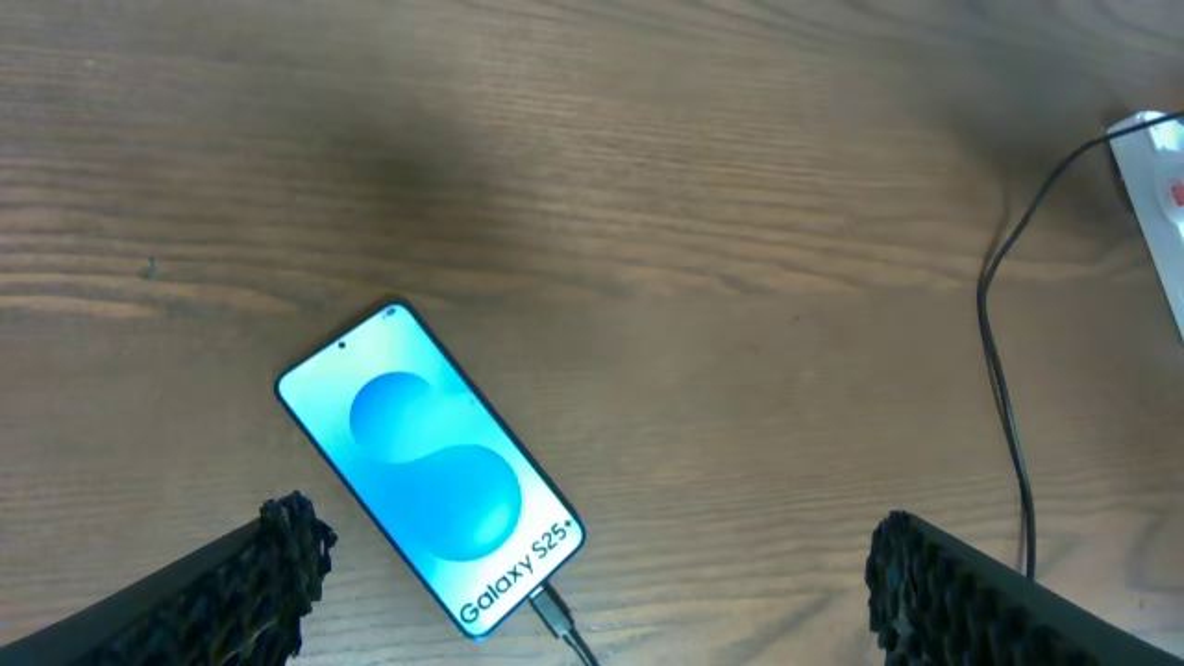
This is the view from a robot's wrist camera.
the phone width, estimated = 7 centimeters
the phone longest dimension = 15 centimeters
